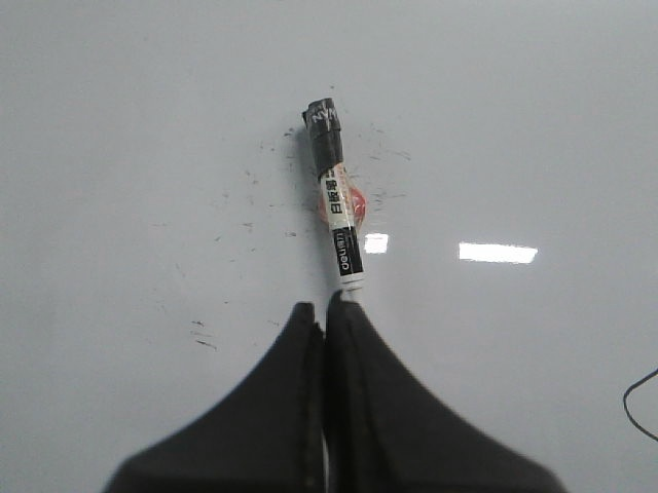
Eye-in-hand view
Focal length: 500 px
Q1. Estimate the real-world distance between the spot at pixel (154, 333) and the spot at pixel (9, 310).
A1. Looks like 0.092 m.

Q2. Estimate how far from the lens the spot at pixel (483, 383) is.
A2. Somewhere near 0.315 m.

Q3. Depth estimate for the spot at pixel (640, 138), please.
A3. Maybe 0.330 m.

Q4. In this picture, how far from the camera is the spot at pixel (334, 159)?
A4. Maybe 0.303 m.

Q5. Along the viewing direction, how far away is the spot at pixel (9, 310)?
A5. Close to 0.320 m.

